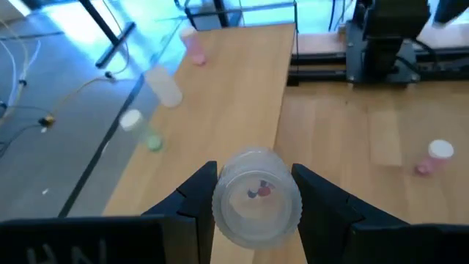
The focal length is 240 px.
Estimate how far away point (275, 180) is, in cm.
8.5
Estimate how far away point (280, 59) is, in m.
0.372
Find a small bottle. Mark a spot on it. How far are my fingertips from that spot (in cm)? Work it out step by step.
Where the fingertips would meet: at (258, 175), depth ≈ 11.0 cm
Small bottle: at (134, 124), depth ≈ 28.5 cm
Ahead = object depth - fingertip depth = 28.5 - 11.0 = 17.5 cm
Right of the fingertips ≈ -13.3 cm
Down from the fingertips ≈ -3.1 cm
Total distance = sqrt(ahead^2 + right^2 + down^2) = sqrt(17.5^2 + (-13.3)^2 + (-3.1)^2) = 22.2 cm
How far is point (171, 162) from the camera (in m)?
0.311
